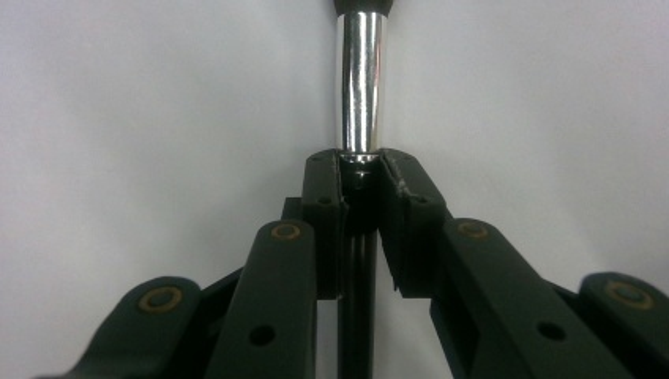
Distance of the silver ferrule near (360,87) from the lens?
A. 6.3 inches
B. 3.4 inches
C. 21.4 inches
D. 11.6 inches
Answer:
B.
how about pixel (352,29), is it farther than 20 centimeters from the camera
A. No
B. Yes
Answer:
A.
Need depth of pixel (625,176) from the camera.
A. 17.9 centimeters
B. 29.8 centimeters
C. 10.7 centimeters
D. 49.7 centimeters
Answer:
C.
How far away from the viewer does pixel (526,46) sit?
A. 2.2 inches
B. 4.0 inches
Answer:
B.
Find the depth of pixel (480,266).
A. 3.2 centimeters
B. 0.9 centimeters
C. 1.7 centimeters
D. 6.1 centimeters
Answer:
D.
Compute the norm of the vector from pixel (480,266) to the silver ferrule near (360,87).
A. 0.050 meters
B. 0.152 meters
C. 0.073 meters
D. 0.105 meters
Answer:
A.
